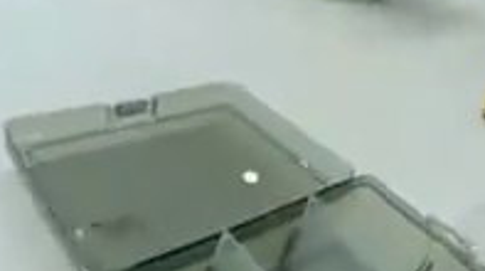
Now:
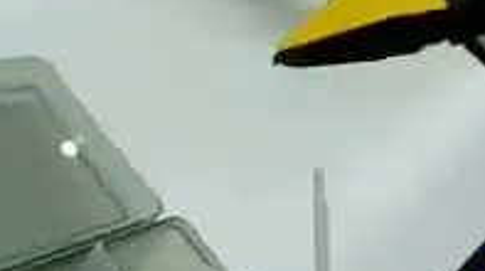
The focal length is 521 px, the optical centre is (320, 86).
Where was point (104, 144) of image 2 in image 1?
[297, 134]
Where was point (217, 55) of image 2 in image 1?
[370, 61]
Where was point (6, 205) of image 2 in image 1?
[228, 187]
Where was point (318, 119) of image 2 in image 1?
[470, 100]
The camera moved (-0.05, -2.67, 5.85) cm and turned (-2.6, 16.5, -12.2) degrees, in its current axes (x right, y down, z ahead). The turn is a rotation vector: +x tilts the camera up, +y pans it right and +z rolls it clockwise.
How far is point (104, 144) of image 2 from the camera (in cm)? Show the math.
In image 1: (297, 134)
Lens distortion: too large to triangulate
Estimated depth ≈ 23.7 cm
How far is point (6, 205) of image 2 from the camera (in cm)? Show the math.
In image 1: (228, 187)
Lens distortion: too large to triangulate
Estimated depth ≈ 17.9 cm
